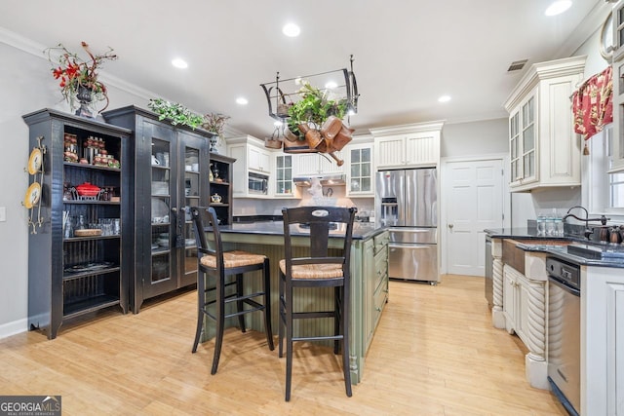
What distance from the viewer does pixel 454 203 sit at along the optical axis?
4680mm

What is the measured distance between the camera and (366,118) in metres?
4.70

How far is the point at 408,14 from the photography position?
2.18 m

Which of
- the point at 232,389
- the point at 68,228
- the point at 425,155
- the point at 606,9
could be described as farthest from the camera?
the point at 425,155

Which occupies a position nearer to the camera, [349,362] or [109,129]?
[349,362]

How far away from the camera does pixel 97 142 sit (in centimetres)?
288

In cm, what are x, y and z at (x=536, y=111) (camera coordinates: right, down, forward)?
(214, -92, 257)

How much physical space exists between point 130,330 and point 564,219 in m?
4.17

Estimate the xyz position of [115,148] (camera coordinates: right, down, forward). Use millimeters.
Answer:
(-2247, -680, 3084)

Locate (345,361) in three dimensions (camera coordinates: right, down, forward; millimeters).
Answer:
(206, 942, 1648)

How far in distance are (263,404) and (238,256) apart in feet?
3.23

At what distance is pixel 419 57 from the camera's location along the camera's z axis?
2.82 meters

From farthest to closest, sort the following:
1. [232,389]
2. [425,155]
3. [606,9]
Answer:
[425,155]
[606,9]
[232,389]

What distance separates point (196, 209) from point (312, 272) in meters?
1.01

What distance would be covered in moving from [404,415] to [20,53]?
167 inches

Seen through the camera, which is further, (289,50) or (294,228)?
(289,50)

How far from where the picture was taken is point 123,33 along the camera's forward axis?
95.0 inches

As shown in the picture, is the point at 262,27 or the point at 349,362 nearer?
the point at 349,362

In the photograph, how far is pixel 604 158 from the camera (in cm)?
229

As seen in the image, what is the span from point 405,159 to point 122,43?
3.91 metres

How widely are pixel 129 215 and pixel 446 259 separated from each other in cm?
482

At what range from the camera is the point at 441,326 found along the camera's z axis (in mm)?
2646

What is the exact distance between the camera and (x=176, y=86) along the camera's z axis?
3469 mm
